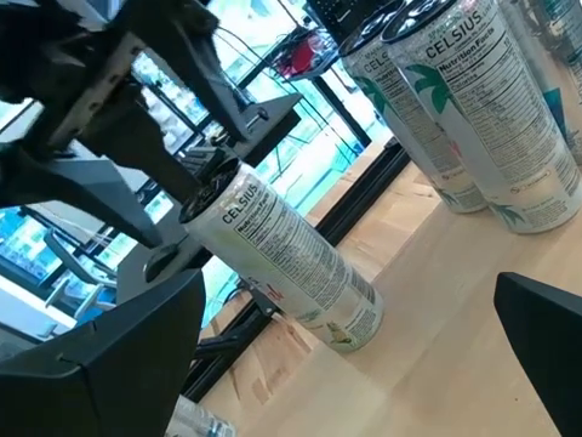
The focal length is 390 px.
I want to know how far pixel (318, 399) is from the camera.
=> 11.2 in
For the log: distance between pixel (97, 138) and pixel (292, 86)?
=> 108.1 in
is pixel (247, 151) nearer to camera compared to pixel (292, 86)
=> Yes
If you stretched a string from pixel (576, 47) straight to pixel (332, 130), how long would it be?
=> 113.7 in
